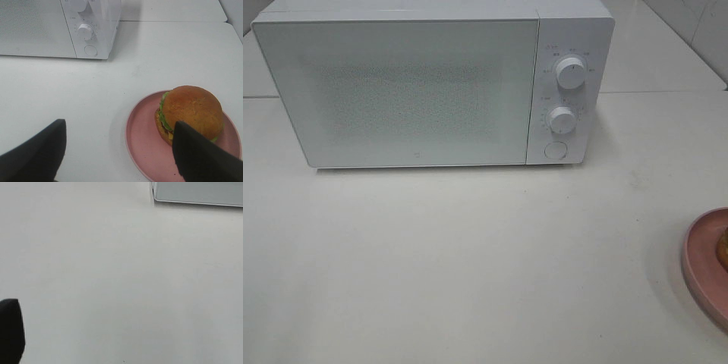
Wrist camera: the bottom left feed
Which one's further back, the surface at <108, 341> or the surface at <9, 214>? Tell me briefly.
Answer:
It's the surface at <9, 214>.
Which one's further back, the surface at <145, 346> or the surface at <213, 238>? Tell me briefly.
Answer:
It's the surface at <213, 238>.
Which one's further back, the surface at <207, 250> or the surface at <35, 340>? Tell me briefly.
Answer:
It's the surface at <207, 250>.
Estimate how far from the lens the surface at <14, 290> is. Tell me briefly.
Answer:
About 43.5 cm.
